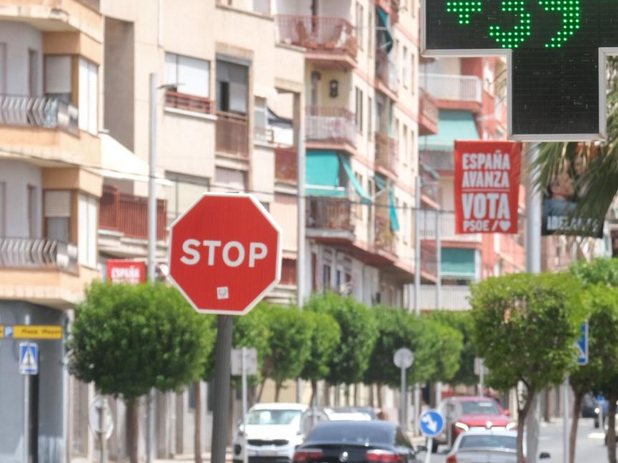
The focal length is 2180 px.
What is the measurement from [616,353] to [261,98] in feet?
145

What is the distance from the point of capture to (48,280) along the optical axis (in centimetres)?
5621

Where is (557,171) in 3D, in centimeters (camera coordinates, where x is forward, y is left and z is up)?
(1830, -209, 50)

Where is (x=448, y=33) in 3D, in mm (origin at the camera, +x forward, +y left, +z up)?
(11707, -749, 1069)

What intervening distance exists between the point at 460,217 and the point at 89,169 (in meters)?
26.7

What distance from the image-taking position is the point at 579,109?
11.5 meters

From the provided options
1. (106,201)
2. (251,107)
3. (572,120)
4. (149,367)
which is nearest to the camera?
(572,120)

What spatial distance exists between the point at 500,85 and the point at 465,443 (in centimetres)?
659

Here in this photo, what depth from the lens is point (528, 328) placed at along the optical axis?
1178 inches

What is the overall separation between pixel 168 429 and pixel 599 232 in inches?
2112

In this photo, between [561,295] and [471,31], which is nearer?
[471,31]

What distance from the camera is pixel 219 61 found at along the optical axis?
75.7 m

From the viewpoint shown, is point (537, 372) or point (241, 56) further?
point (241, 56)

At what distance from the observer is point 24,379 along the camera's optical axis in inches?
2035

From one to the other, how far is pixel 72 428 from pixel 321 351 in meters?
13.6

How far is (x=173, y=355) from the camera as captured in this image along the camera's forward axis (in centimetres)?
5403

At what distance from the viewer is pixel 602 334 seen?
3512 cm

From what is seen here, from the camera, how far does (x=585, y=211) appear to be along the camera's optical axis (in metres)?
18.5

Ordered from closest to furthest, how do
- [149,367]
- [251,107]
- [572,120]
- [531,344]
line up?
[572,120], [531,344], [149,367], [251,107]

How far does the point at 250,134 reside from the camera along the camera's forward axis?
77.6 meters

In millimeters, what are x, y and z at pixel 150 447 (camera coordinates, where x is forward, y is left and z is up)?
(54171, 3896, -5329)

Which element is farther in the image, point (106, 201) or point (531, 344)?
point (106, 201)

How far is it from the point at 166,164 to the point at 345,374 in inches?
466
